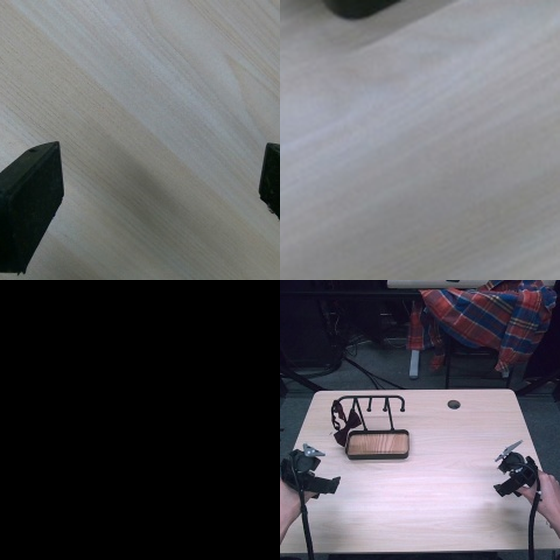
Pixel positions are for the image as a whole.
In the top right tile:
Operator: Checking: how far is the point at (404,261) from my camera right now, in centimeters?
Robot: Roughly 20.0 cm.
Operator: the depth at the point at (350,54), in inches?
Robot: Roughly 9.0 in from the viewpoint.
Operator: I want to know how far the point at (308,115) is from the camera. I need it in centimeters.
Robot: Its depth is about 22.0 cm.
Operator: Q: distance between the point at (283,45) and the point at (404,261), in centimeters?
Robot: 12.4 cm
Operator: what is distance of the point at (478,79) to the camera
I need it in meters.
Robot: 0.225 m or so.
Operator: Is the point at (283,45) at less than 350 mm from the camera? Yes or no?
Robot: Yes.
